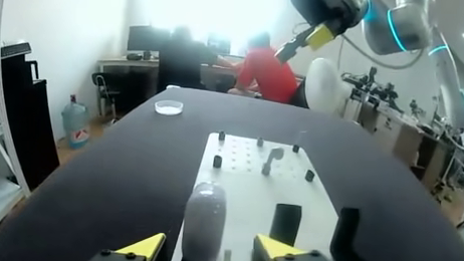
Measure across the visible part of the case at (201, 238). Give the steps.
Actual span ~ 2.2 cm
Endpoints: (182, 235), (221, 242)
Span in pixels = sqrt((221 - 182)**2 + (242 - 235)**2) = 40 px
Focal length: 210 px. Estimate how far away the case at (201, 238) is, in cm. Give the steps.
Depth = focal length * actual span / span in pixels = 210 * 2.2 / 40 = 11.6 cm
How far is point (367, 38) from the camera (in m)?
0.321
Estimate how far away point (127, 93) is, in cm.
229.0
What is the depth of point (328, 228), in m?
0.175
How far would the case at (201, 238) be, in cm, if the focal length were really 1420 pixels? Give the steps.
Depth = focal length * actual span / span in pixels = 1420 * 2.2 / 40 = 78.1 cm
